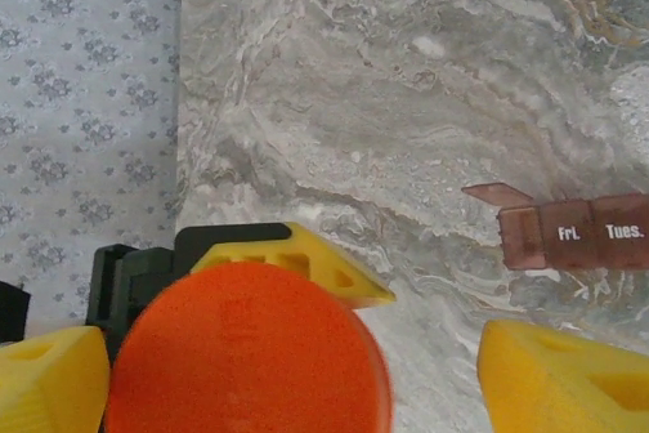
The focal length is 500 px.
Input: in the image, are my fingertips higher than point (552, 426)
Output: Yes.
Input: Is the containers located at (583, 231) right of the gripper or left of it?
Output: Looks like right.
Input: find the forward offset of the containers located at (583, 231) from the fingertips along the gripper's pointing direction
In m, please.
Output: Close to 0.163 metres.
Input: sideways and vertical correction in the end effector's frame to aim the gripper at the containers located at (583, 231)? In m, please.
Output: Shift 0.164 metres right and 0.083 metres down.
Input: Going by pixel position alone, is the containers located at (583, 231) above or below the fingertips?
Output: In the image, the containers located at (583, 231) is above the fingertips.
